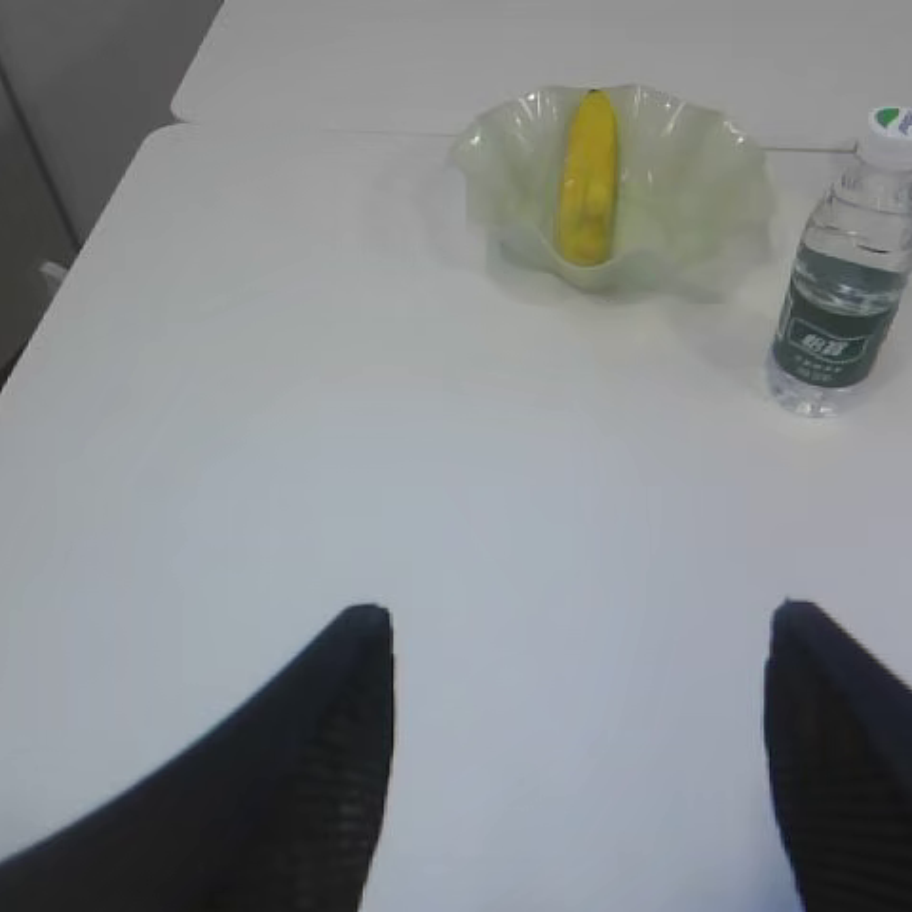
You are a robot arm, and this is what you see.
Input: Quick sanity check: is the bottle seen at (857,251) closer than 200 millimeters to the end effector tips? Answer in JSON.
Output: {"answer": false}
